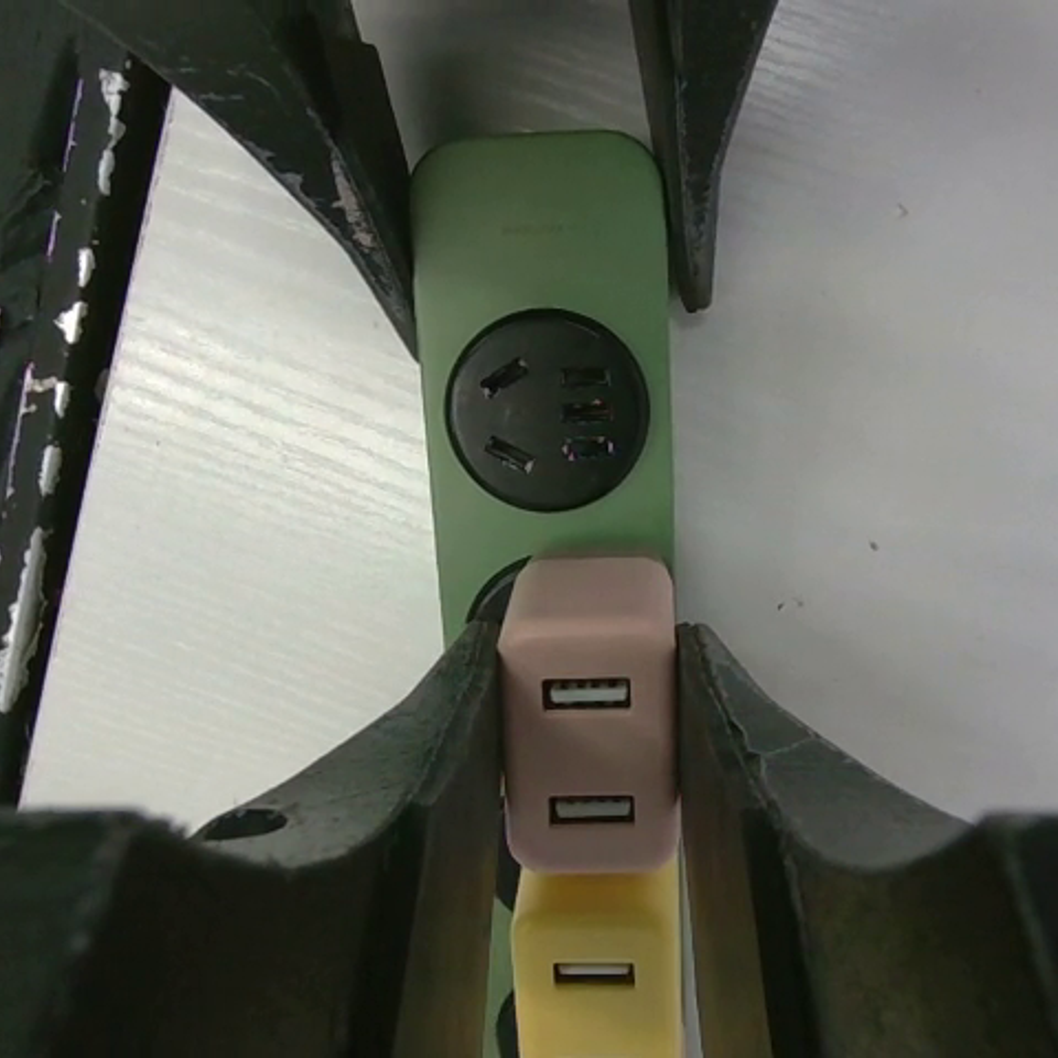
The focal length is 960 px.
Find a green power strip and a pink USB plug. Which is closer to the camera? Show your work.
Green power strip: at (543, 232), depth ≈ 16.4 cm
Pink USB plug: at (587, 629), depth ≈ 13.3 cm
Depths: 13.3 < 16.4
Answer: pink USB plug
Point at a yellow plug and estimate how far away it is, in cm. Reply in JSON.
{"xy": [594, 920], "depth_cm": 14.4}
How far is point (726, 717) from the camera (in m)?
0.102
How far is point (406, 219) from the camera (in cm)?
16.9
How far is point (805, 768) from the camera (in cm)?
8.8
